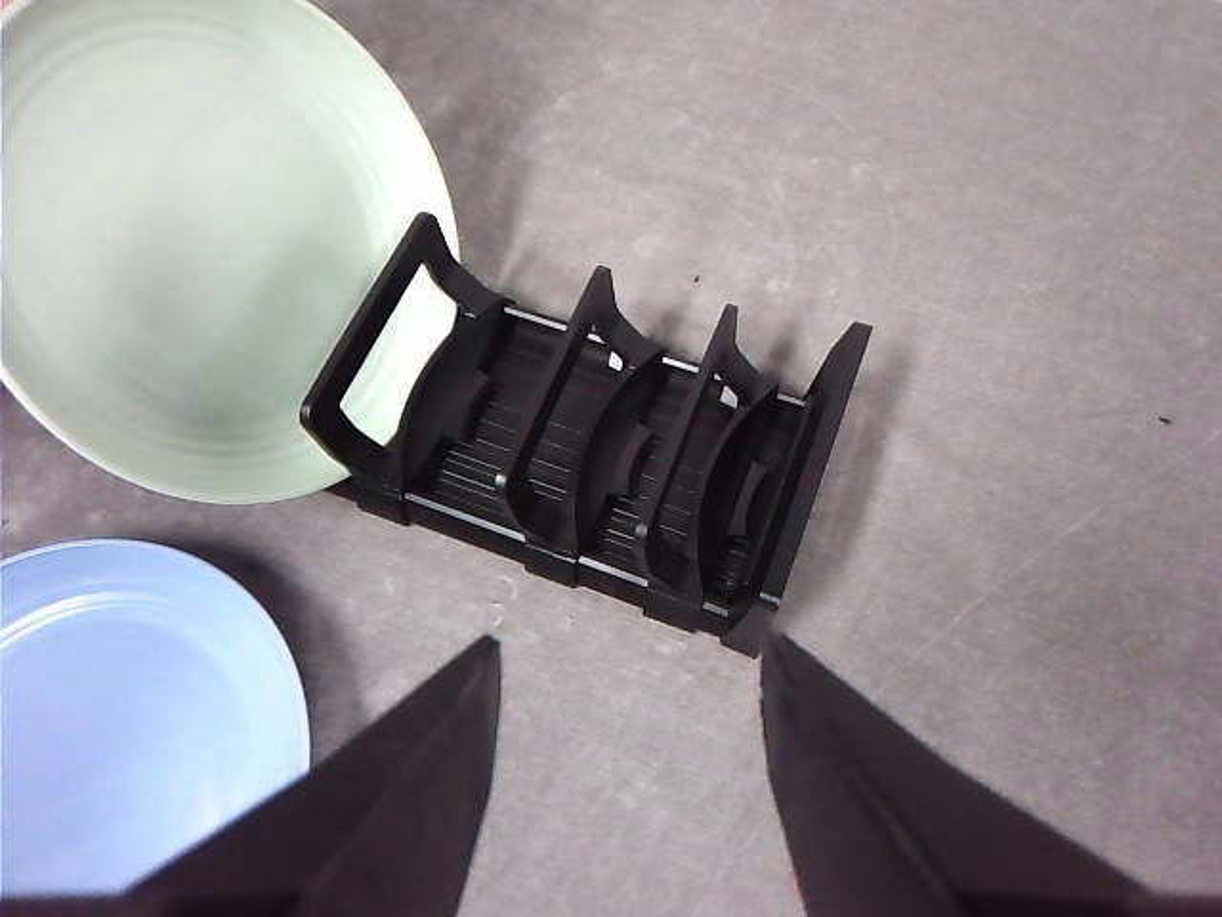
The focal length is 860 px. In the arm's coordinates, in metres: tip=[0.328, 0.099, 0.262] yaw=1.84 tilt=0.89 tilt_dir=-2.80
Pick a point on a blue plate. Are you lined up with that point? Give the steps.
Blue plate: at (134, 717)
Spot straight below the gripper: (676, 839)
Gap right in the picture ~ -0.217 m
Gap up in the picture ~ 0.045 m
Picture right, in the arm's axes = (cos(yaw), sin(yaw)) = (cos(1.84), sin(1.84)) = (-0.266, 0.964)
Picture up, in the arm's axes = (-sin(yaw), cos(yaw)) = (-0.964, -0.266)
Move = gap right * picture right + gap up * picture up = -0.217 * (-0.266, 0.964) + 0.045 * (-0.964, -0.266) = (0.014, -0.221) m
New position = tip + move = (0.328, 0.099) + (0.014, -0.221) = (0.342, -0.122) m
Distance to move = sqrt(0.014**2 + (-0.221)**2) = 0.221 m
Lined up (within 0.02 m)? 0.221 >= 0.02, so no
